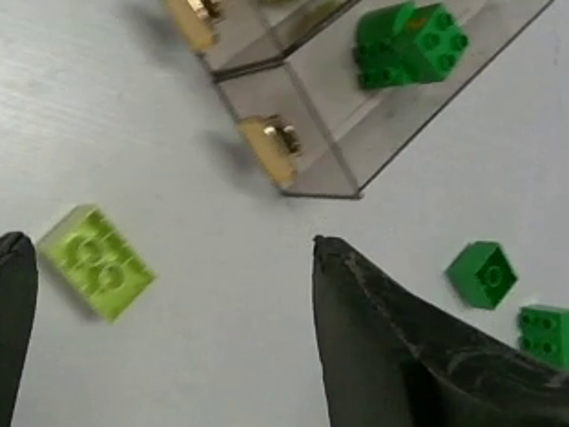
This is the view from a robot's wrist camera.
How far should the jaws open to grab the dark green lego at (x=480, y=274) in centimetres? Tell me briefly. To grasp the dark green lego at (x=480, y=274), the gripper must open about 3.9 cm.
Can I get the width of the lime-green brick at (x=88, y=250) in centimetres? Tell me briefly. In reality, the lime-green brick at (x=88, y=250) is 3.3 cm wide.
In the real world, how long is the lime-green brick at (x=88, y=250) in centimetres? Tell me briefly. In real life, the lime-green brick at (x=88, y=250) is about 5.0 cm long.
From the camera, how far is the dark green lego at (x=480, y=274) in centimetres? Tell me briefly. In camera coordinates, the dark green lego at (x=480, y=274) has a depth of 45.6 cm.
